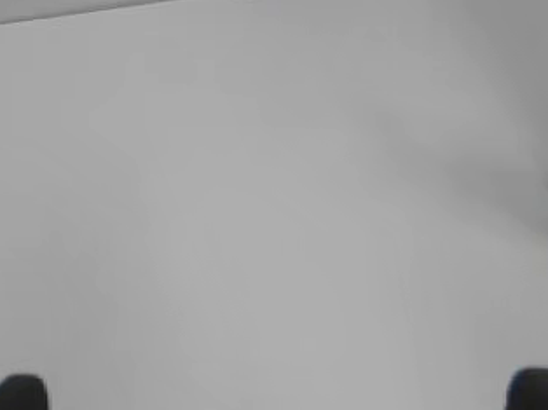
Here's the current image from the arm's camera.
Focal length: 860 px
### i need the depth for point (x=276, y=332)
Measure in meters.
Around 0.477 m.

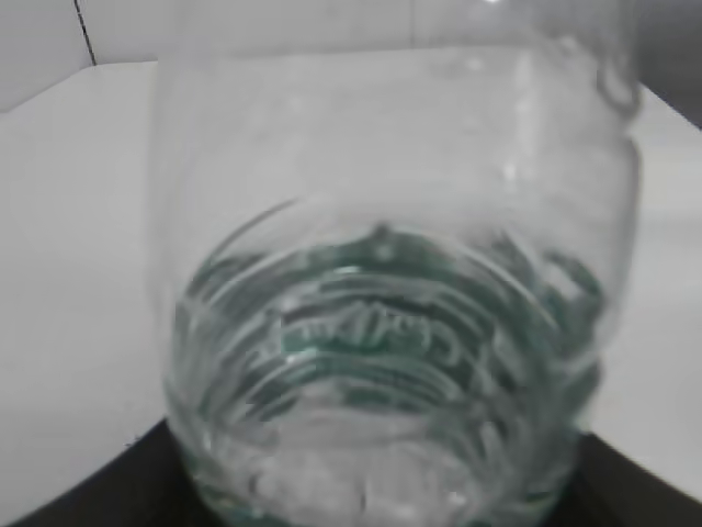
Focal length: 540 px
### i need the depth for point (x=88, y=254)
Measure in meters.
Around 0.299 m.

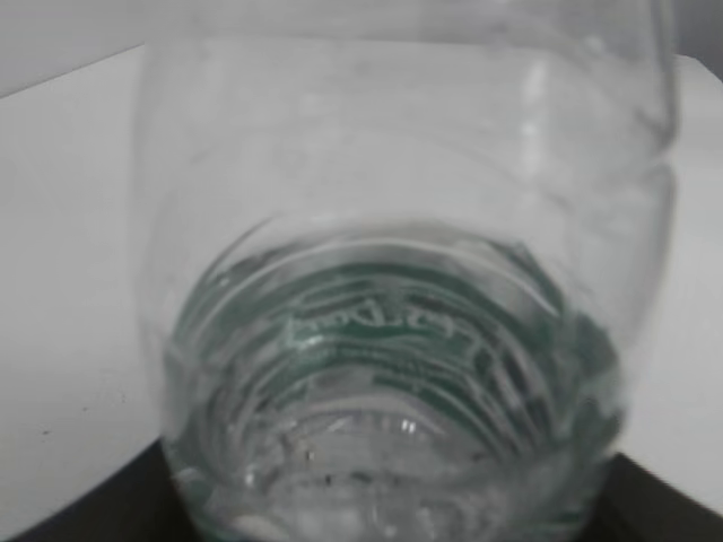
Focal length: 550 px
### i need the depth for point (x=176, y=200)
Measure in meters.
Around 0.311 m.

